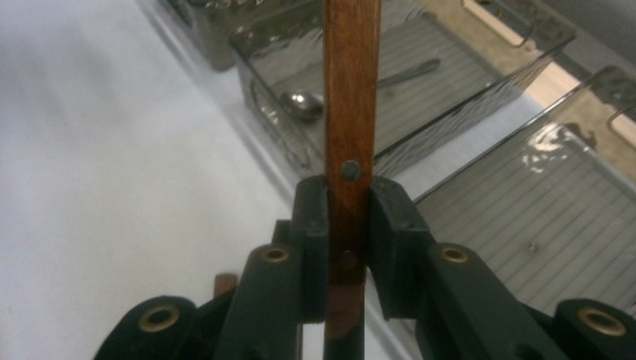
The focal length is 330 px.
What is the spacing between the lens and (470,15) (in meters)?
0.356

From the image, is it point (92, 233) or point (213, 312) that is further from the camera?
point (92, 233)

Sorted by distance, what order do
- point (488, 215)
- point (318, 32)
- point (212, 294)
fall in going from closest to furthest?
point (212, 294) < point (488, 215) < point (318, 32)

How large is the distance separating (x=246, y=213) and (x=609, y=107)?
13.03 inches

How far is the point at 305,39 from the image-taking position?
12.20 inches

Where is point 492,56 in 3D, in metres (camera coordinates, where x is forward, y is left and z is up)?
(0.357, -0.193, 0.137)

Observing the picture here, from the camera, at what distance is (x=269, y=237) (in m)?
0.264

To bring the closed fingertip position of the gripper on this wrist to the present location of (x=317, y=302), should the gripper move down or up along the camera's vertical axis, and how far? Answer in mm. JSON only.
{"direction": "down", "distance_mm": 21}

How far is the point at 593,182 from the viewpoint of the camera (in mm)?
303

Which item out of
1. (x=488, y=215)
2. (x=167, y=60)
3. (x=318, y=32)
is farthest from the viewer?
(x=167, y=60)

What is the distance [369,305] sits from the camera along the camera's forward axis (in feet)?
0.802

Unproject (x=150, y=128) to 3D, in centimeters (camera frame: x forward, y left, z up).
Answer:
(30.3, 15.6, 4.9)

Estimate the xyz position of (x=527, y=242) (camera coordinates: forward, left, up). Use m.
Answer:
(0.273, -0.177, -0.052)

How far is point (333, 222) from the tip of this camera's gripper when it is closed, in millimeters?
23

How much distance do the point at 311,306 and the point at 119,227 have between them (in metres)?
0.246

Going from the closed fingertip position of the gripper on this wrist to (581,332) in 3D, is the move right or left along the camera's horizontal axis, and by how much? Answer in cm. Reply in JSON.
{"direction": "right", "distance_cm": 3.3}

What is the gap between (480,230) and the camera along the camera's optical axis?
276 millimetres

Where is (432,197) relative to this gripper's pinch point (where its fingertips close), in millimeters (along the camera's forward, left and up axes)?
(110, -70, -5)

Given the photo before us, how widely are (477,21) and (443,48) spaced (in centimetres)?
4.3

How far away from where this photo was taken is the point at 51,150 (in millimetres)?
288

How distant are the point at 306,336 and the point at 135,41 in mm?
344

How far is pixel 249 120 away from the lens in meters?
0.313

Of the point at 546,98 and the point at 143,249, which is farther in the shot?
the point at 546,98

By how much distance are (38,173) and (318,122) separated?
24.8cm

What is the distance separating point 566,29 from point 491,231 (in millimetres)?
189

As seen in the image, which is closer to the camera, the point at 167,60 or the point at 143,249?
the point at 143,249

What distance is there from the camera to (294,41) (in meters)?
0.302
